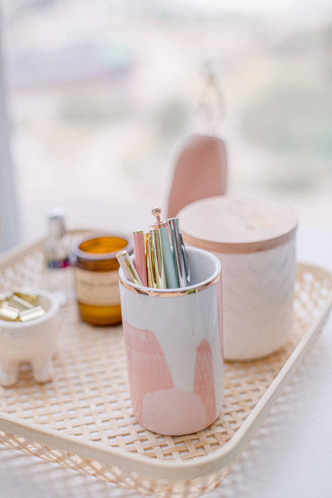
Edge to edge, the white ceramic canister seen at column 175, row 349 spans 0.072 metres.
Width-wise, the perfume bottle comes in at 0.024 metres.
Lengthwise, the herringbone textured canister seen at column 249, row 267 comes in at around 0.139 metres.
